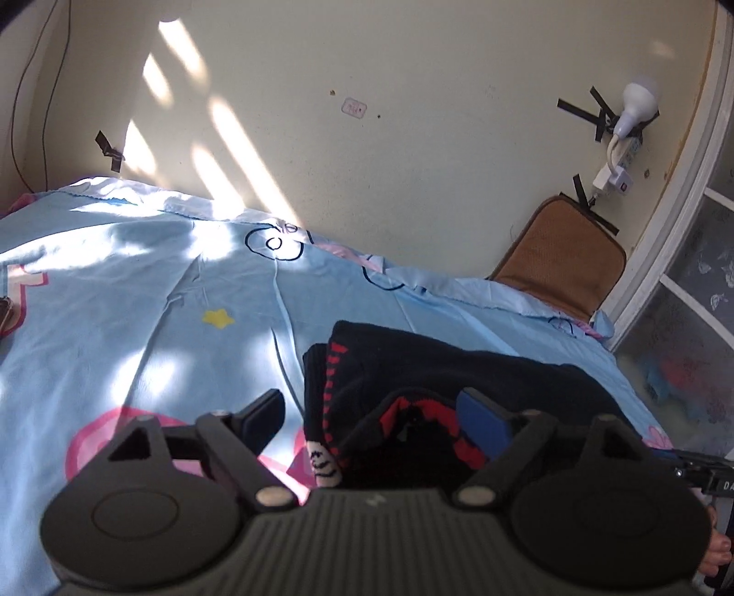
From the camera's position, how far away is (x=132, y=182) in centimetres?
39.6

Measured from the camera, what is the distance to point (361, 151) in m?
0.476

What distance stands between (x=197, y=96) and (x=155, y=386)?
1.391ft

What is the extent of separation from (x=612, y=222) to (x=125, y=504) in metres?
0.871

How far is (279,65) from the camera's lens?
37.5 centimetres

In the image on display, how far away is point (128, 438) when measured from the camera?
7.2 centimetres

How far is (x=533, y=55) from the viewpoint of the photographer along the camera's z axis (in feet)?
1.332

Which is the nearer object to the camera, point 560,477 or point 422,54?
point 560,477

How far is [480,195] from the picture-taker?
21.67 inches

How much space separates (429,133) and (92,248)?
482 mm

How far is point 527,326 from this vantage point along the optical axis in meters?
0.570

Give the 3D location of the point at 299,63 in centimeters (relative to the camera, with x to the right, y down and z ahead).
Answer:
(-10.7, -35.5, 37.9)

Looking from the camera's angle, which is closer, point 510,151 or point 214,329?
point 214,329

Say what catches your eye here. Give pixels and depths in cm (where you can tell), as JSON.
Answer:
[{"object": "light blue cartoon-print bed sheet", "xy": [138, 321], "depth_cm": 22.1}, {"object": "dark knit sweater", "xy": [464, 367]}, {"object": "brown cushion", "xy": [564, 262], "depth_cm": 63.4}]

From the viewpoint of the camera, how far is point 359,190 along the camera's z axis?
1.682 ft

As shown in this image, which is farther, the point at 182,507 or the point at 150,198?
the point at 150,198

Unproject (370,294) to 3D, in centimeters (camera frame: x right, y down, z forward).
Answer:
(-0.5, -2.6, 43.1)

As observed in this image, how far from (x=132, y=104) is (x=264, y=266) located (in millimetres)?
357
